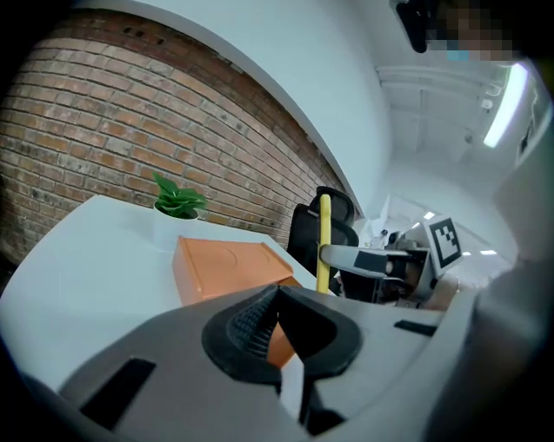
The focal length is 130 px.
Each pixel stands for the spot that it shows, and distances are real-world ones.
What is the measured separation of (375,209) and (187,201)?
2.801 metres

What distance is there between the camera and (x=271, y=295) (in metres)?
0.094

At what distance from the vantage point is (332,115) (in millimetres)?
692

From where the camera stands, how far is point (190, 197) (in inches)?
9.66

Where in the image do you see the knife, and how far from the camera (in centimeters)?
[323, 242], 16.3 centimeters

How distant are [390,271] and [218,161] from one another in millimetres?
699

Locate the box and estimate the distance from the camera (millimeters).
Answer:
(230, 263), 247 millimeters

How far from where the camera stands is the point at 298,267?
0.554 meters

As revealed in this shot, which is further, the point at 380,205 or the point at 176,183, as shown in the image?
the point at 380,205

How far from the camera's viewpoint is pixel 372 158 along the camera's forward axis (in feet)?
4.630

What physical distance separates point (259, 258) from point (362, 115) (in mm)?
1487

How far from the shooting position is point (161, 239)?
9.56 inches

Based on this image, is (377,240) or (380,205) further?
(377,240)

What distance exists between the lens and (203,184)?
57.0cm

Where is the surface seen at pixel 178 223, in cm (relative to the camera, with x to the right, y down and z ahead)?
(-21.1, 0.6, 24.5)

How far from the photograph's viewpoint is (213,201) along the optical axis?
25.09 inches

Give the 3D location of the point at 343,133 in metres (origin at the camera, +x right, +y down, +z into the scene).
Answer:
(0.508, -0.676, 0.833)

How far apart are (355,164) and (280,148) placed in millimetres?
882

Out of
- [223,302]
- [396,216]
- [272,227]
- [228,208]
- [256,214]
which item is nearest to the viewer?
[223,302]
